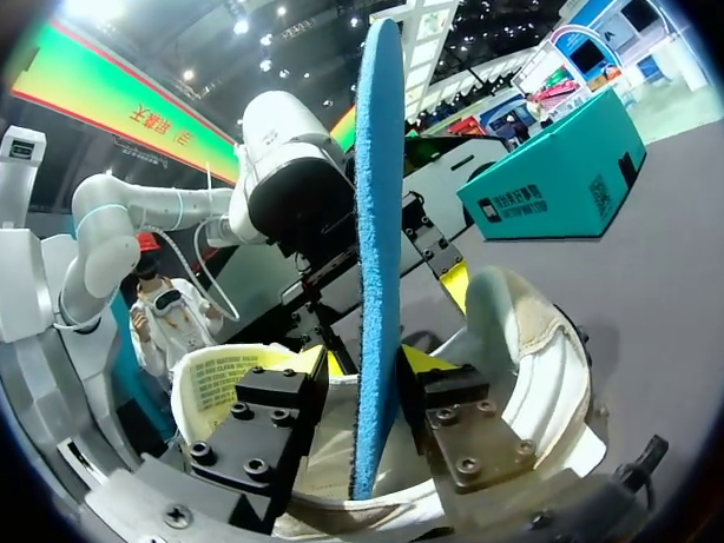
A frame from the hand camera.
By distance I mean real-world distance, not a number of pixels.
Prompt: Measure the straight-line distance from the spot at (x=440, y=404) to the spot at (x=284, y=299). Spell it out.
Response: Sixteen centimetres.

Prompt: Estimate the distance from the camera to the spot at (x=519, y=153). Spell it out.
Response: Twenty-six centimetres.

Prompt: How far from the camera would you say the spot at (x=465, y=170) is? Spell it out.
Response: Two hundred forty-three centimetres.

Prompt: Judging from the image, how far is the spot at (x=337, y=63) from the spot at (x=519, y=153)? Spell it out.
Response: Six hundred seventy-five centimetres.

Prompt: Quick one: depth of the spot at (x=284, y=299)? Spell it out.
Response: Twenty centimetres.

